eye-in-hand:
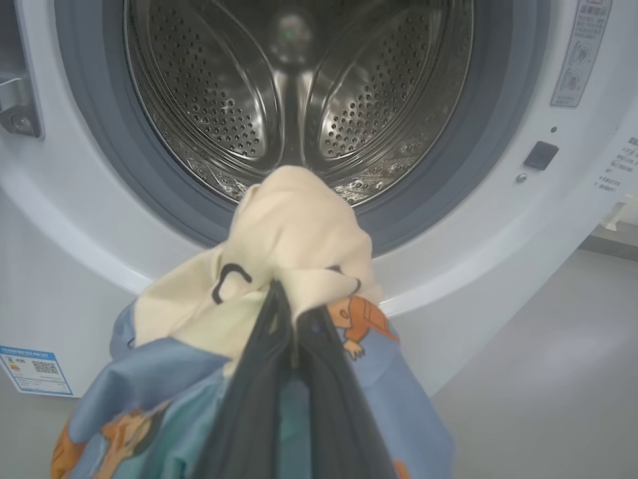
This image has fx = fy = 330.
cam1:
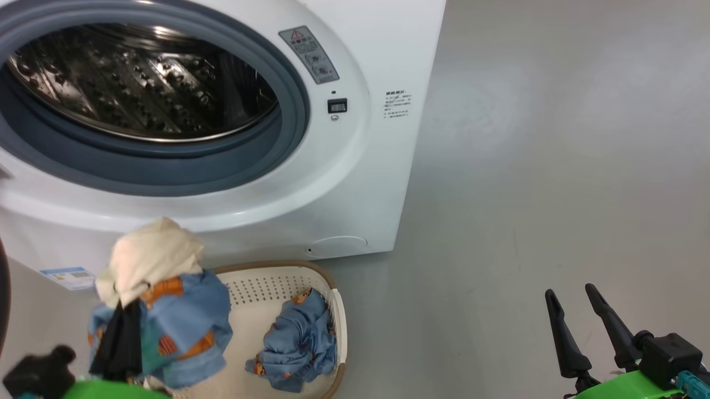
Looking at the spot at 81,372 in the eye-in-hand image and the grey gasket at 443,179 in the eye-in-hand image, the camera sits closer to the grey gasket at 443,179 in the eye-in-hand image.
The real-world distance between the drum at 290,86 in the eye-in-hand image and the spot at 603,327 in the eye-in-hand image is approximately 1.038 meters.
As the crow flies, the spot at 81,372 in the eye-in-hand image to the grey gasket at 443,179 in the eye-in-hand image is 0.437 meters.
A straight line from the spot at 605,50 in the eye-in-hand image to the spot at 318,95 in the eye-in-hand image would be 0.358 meters long.
